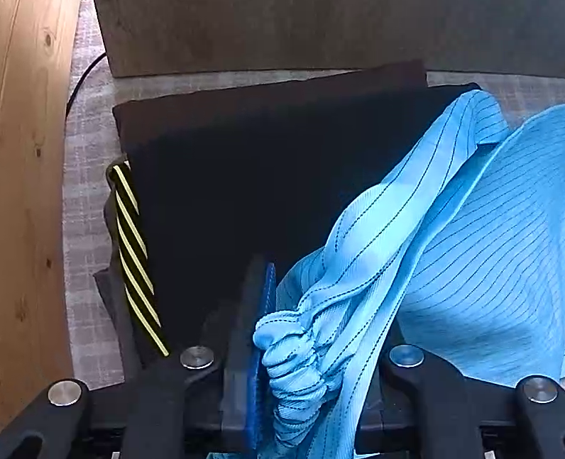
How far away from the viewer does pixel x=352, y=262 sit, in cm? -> 9.7 centimetres.
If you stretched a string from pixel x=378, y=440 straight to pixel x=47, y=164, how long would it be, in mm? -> 279 millimetres.
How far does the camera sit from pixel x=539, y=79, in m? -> 0.370 metres.
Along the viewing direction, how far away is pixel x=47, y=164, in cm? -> 27.0 centimetres.
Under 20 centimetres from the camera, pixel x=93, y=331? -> No.
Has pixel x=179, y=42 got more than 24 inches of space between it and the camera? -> No.
